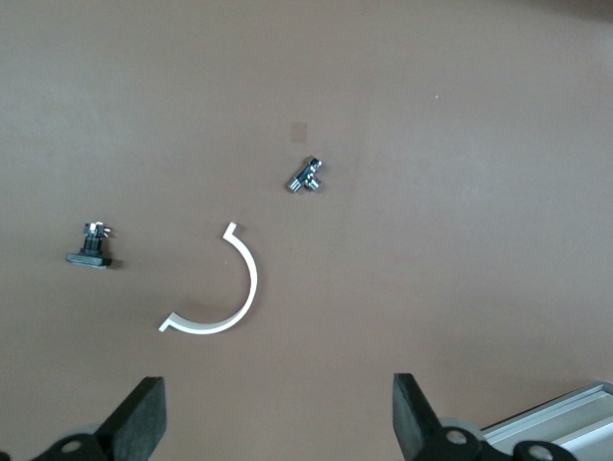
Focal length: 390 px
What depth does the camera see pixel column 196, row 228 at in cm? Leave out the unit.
57.8
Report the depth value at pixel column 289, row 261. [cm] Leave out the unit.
59.0
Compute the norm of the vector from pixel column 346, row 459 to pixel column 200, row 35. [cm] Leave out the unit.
69.3
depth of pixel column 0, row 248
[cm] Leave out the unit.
56.5
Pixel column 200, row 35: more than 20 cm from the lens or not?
Yes.
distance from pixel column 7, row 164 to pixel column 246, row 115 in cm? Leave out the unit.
35.4
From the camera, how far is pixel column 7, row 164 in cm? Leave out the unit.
55.5
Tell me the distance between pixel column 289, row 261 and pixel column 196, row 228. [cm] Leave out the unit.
14.8
